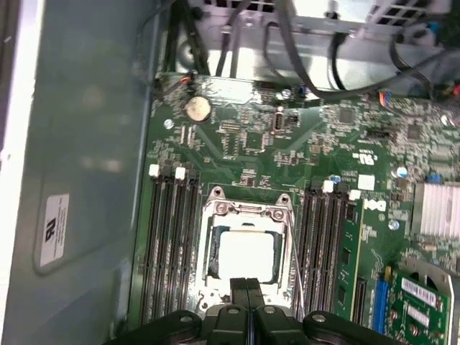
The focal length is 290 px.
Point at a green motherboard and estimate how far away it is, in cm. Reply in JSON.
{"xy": [257, 151], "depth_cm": 23.6}
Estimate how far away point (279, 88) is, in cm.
23.7
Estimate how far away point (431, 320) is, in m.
0.175
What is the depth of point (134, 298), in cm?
23.3
